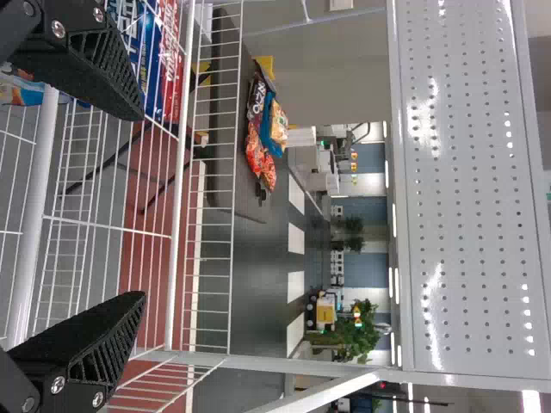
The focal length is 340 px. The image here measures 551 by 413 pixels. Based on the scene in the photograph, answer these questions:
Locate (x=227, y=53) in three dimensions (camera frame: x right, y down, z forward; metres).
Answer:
(-0.200, -0.588, 1.313)

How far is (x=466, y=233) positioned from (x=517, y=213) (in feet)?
0.236

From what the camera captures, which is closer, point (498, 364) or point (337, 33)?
point (498, 364)

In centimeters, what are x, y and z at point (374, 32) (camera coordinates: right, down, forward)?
(46.4, -84.0, 163.6)

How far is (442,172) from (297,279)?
653.9cm

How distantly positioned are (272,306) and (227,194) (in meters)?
4.098

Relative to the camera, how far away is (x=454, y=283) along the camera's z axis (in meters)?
0.449

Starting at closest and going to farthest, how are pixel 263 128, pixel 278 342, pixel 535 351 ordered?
pixel 535 351
pixel 263 128
pixel 278 342

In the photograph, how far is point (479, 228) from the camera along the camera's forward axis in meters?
0.454

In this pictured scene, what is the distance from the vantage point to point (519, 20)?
0.486m

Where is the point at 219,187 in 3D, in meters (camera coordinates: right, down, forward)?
(-0.210, -0.061, 1.186)

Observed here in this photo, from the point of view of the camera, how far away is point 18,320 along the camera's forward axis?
0.280 metres

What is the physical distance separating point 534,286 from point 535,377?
10.9 centimetres

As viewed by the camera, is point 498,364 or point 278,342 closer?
point 498,364

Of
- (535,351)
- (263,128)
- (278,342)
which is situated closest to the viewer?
(535,351)

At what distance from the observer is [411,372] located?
1.447 ft

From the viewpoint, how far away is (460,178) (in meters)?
0.468

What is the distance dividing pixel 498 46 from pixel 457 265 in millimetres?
324

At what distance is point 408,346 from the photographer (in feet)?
1.464

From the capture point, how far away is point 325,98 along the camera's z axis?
205.7 cm

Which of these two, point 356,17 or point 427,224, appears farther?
point 356,17

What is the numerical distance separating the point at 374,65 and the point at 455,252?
149.4 cm

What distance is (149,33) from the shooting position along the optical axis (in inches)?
19.97
